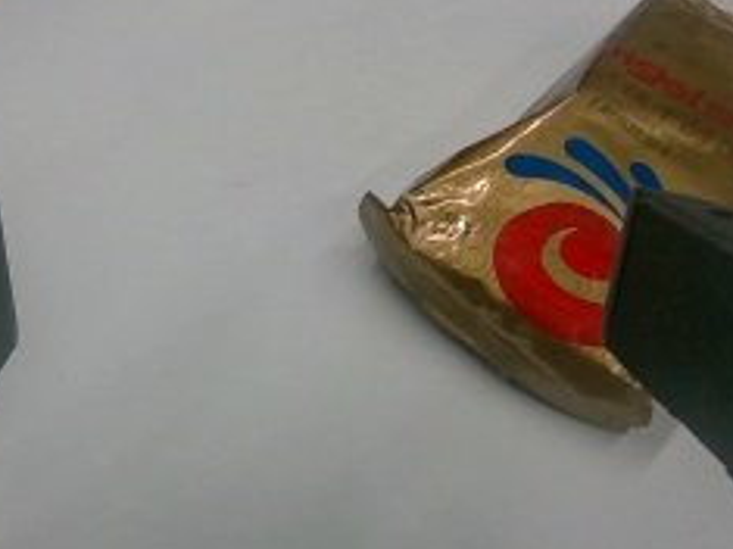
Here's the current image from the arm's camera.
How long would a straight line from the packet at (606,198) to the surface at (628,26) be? 7.5 centimeters.
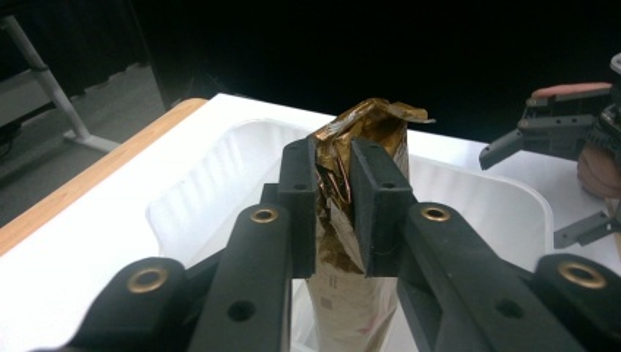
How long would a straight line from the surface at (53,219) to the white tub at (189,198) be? 20.3 centimeters.
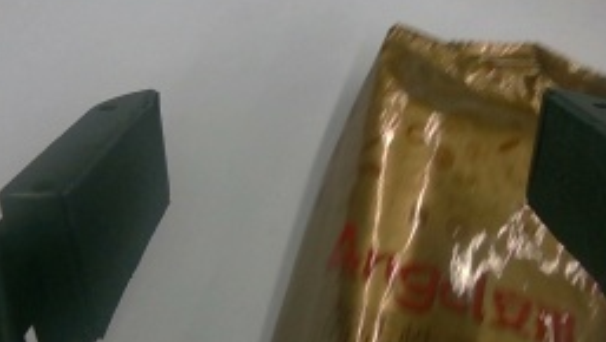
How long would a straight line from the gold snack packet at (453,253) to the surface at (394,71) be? 5.1 centimeters.
